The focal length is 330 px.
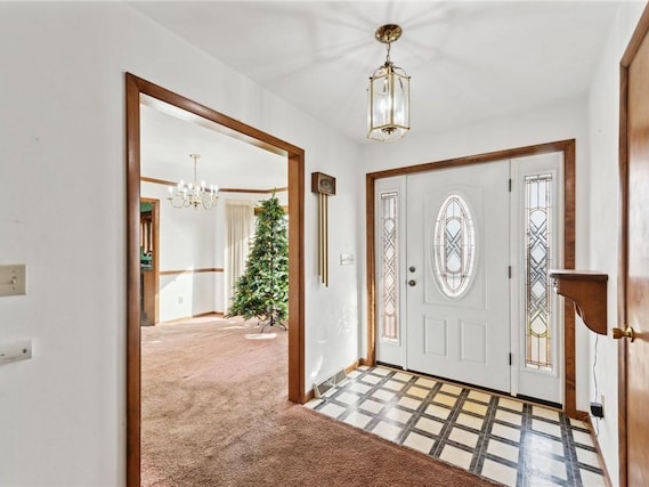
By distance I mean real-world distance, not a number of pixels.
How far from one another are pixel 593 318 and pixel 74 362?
2542 millimetres

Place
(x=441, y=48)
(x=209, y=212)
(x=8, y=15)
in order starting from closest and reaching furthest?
(x=8, y=15)
(x=441, y=48)
(x=209, y=212)

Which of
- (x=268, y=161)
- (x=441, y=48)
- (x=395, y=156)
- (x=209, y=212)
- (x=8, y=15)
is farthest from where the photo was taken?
(x=209, y=212)

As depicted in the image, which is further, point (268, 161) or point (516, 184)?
point (268, 161)

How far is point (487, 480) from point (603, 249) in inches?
56.4

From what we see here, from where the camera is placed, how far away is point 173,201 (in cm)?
563

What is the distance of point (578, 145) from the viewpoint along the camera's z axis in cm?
255

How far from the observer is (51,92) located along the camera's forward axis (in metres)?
1.33

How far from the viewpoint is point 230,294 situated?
6216 mm

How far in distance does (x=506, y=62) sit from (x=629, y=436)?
203cm

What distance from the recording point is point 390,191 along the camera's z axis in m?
3.48

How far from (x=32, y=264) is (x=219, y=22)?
1407mm

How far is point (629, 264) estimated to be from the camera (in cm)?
144

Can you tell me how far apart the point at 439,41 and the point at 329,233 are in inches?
67.4

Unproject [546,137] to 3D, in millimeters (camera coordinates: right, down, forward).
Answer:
(1752, -836, 2663)

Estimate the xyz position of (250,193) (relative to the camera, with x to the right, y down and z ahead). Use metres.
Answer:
(-1.41, -0.95, 6.34)

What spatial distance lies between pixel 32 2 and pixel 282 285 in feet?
14.2

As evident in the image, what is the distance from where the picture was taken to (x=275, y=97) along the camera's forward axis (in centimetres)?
251

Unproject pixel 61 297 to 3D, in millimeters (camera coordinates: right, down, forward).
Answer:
(-1075, 219, 1352)

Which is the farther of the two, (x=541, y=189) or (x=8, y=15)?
(x=541, y=189)

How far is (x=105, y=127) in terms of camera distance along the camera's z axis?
58.9 inches

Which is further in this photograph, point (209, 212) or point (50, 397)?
point (209, 212)

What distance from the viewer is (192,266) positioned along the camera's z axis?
19.6 feet
